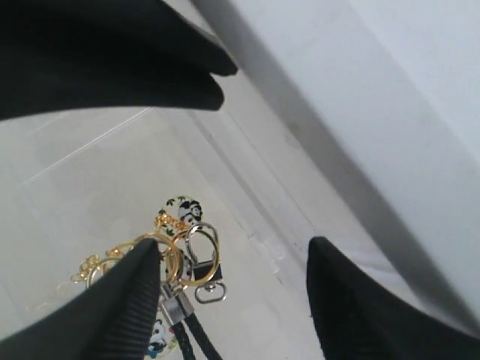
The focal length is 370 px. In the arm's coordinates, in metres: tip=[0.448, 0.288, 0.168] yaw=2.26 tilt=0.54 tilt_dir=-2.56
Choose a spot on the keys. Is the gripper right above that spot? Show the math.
Keys: at (176, 256)
Where the gripper would land: (224, 250)
Offset right in the image ≈ -0.026 m
Offset up in the image ≈ -0.003 m
Image right, in the arm's axes = (cos(yaw), sin(yaw)) = (cos(2.26), sin(2.26)) = (-0.636, 0.772)
Image up, in the arm's axes = (-sin(yaw), cos(yaw)) = (-0.772, -0.636)
Move = offset right * image right + offset up * image up = -0.026 * (-0.636, 0.772) + (-0.003) * (-0.772, -0.636) = (0.019, -0.018) m
Goal = tip + move = (0.448, 0.288) + (0.019, -0.018) = (0.467, 0.270) m
Distance to move = sqrt(0.019^2 + (-0.018)^2) = 0.026 m
Lined up (within 0.02 m)? 0.026 >= 0.02, so no
